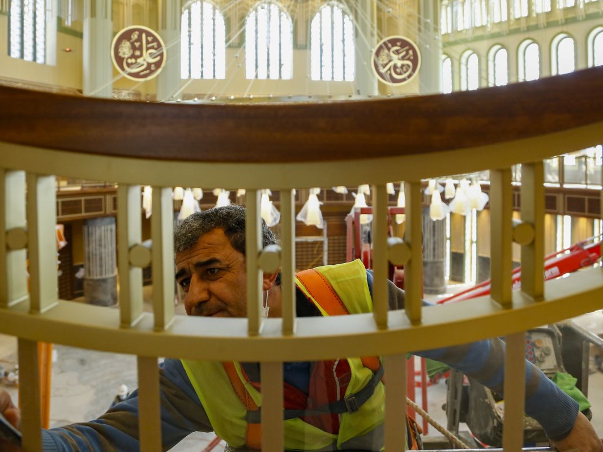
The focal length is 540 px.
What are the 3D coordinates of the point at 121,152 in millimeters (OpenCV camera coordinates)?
(-226, -92, 672)

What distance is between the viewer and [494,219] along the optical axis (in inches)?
30.6

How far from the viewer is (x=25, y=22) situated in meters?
13.0

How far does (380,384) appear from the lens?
1246 mm

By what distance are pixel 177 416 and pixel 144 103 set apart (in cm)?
86

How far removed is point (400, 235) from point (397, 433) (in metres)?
13.0

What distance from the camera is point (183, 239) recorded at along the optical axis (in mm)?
1197

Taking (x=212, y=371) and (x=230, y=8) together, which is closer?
(x=212, y=371)

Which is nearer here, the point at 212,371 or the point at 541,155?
the point at 541,155

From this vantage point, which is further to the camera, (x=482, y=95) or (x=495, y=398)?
(x=495, y=398)

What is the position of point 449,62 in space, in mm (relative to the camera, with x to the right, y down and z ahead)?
(4689, -5193, 16997)

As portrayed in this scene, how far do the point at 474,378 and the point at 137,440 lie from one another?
0.78 meters

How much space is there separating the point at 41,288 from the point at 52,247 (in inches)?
2.5

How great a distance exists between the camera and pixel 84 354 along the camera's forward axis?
931 cm

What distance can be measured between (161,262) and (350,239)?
6734 mm

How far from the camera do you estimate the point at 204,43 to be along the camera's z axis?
1661 cm

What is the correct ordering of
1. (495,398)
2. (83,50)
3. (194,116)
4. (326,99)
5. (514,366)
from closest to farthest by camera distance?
1. (194,116)
2. (514,366)
3. (495,398)
4. (326,99)
5. (83,50)

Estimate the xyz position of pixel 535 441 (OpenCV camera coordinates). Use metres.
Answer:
(1.26, 1.16, 2.89)

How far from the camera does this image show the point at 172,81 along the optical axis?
15.6m

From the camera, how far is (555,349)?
3.48 metres

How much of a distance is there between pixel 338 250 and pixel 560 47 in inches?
320

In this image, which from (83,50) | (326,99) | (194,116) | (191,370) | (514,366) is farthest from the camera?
(83,50)

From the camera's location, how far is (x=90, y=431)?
110 cm
